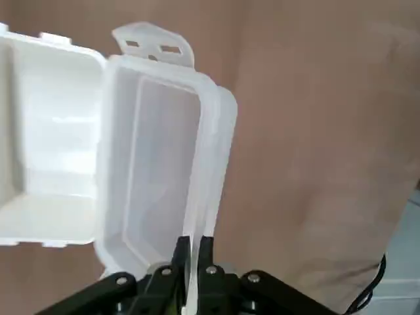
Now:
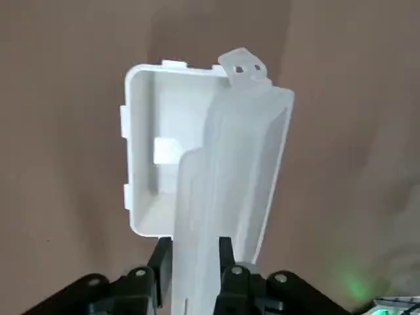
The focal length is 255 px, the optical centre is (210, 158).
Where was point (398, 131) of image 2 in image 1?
[288, 139]
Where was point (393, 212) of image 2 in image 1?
[293, 225]
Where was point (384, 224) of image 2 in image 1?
[286, 238]
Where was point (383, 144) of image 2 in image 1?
[276, 152]
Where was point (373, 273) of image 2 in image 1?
hidden
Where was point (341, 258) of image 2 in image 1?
hidden
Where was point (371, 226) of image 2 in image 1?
[273, 240]
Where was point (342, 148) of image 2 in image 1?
[233, 153]
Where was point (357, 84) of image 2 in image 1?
[243, 86]
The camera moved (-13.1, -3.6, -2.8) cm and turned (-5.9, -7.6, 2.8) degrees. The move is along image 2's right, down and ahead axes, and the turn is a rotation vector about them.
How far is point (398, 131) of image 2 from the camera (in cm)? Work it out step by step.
Match in image 1: (288, 139)
Lens distortion: small
Corrected for the turn = (288, 139) rotated by (5.9, 7.6, -2.8) degrees = (326, 106)
Disparity in x = 326 - 398 = -72 px
Pixels from centre = 326 - 210 = 116 px
Depth = (focal length · move right - pixels from centre · move ahead) / disparity = (255 · (-13.1) - 116 · (-2.8)) / (-72) = (-3340.5 - (-324.8)) / (-72) = -3015.7 / (-72) = 41.9 cm
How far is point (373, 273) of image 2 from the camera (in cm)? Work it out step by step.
Match in image 1: hidden, so can't triangulate
Depth by eye ≈ 55.2 cm
